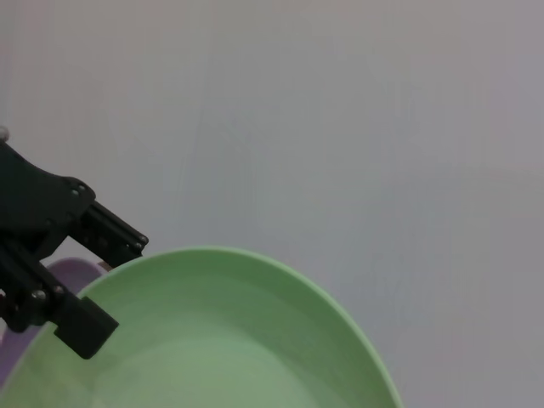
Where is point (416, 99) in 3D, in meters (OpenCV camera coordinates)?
(0.130, -0.100, 0.488)

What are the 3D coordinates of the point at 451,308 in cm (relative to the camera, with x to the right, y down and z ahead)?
(15.3, 9.0, 45.5)

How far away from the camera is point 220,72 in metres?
0.590

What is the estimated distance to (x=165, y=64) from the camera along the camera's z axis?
0.626 meters

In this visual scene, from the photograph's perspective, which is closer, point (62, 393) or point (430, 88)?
point (62, 393)

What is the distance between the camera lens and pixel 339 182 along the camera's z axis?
1.683 feet

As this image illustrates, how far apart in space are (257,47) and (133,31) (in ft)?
0.602

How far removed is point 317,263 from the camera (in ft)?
1.688

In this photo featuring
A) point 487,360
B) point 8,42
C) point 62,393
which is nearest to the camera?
point 62,393

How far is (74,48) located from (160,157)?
0.707ft

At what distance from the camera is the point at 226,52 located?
58.9 centimetres

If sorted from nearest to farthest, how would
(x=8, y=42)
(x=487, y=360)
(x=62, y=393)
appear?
1. (x=62, y=393)
2. (x=487, y=360)
3. (x=8, y=42)

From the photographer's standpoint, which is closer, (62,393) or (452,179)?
(62,393)

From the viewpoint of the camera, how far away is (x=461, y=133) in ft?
1.531

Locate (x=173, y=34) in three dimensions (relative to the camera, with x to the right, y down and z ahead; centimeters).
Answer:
(-12.5, -20.6, 62.4)

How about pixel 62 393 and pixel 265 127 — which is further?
pixel 265 127

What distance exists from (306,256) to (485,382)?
0.194 m

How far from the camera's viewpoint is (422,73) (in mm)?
488

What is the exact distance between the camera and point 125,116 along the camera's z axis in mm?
644

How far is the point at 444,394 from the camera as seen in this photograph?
452 mm

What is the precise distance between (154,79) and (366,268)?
34.7 centimetres

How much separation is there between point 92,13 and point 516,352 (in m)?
0.632

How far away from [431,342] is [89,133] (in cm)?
48.1
